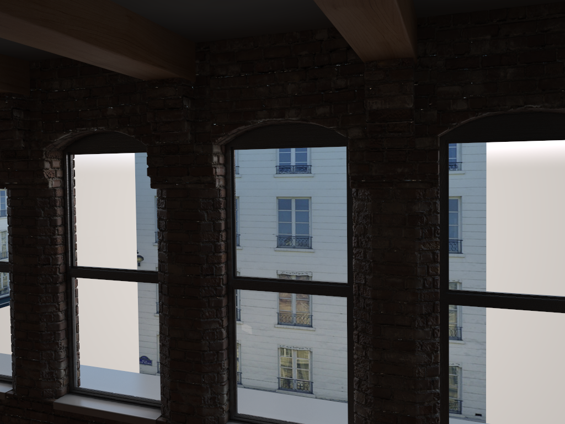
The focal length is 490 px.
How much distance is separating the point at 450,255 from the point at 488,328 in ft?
1.59

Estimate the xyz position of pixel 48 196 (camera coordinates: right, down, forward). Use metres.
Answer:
(-1.88, 0.06, 3.92)

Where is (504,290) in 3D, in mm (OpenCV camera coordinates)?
(1349, 613, 2977)

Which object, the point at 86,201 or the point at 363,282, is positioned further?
the point at 86,201

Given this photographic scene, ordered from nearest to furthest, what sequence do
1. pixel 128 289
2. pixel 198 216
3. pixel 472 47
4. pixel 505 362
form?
pixel 472 47 → pixel 505 362 → pixel 198 216 → pixel 128 289

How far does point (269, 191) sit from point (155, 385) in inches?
70.3

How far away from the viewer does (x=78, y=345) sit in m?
4.03

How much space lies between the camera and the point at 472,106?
9.12 feet

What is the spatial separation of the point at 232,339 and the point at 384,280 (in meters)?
1.24

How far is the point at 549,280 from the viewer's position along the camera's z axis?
290cm

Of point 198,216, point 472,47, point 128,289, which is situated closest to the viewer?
point 472,47

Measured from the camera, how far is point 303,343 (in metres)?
3.39

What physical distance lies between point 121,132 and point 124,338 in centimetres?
163

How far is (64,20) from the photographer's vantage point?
2.22 meters

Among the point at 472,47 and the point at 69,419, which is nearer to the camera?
the point at 472,47

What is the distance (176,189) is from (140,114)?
0.60 m

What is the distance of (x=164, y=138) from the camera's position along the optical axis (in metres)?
3.35

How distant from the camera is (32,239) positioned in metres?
3.93

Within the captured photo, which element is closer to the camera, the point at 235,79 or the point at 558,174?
the point at 558,174

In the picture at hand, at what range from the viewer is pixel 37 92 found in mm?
3809

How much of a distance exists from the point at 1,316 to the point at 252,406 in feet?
7.93

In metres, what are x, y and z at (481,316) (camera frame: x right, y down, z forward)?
(1.22, 0.78, 3.00)

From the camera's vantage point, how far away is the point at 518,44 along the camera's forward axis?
2692 millimetres
